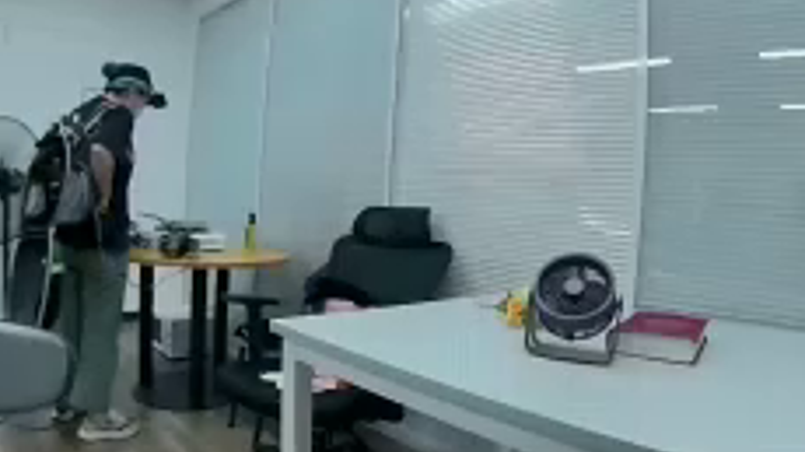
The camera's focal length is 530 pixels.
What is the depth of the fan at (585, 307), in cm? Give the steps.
Real size ≈ 15.7 cm
Edge pixels: (531, 299), (618, 313)
Apparent size = √((618 − 531)² + (313 − 299)²) = 88 px
Depth = focal length × real size / apparent size = 530 × 15.7 / 88 = 94.6 cm
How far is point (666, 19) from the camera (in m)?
1.48
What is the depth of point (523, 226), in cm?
185.2
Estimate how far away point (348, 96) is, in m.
2.54
